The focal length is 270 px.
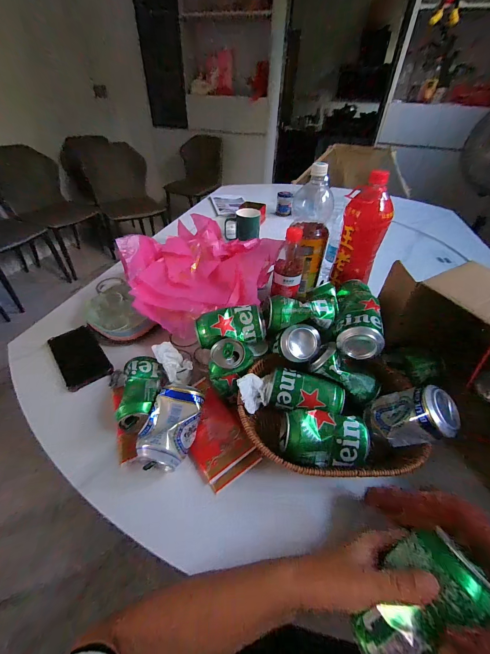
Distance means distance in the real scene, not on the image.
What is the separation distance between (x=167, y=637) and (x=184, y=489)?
0.14m

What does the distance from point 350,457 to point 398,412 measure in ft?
0.32

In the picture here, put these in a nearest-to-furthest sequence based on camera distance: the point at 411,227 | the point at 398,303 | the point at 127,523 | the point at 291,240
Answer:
the point at 127,523
the point at 398,303
the point at 291,240
the point at 411,227

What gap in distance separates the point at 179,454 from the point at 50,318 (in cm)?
50.6

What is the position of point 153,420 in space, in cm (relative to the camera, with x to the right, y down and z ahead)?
(-12.8, 13.0, 37.2)

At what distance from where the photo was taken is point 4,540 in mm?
1030

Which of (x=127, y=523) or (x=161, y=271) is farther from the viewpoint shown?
(x=161, y=271)

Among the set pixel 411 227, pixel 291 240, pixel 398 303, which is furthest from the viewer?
pixel 411 227

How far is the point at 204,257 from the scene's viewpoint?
56.5 cm

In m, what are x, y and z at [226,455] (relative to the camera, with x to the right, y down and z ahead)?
(-0.026, 0.180, 0.372)

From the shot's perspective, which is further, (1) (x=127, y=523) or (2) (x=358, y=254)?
(2) (x=358, y=254)

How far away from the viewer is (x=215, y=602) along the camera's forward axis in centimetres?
25.7

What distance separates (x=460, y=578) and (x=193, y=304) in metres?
0.44

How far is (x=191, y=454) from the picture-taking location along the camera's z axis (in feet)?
1.24

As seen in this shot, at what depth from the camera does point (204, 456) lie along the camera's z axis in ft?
1.22

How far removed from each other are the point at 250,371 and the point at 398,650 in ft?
0.98

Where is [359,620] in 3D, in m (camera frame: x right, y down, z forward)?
(0.095, 0.242, 0.220)

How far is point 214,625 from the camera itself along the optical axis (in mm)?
246

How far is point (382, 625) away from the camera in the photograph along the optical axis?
21.0 centimetres

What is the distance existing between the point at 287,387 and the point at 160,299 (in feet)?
0.89

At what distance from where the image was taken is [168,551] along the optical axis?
306 mm

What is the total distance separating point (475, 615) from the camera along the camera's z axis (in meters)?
0.19

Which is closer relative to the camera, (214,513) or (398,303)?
(214,513)
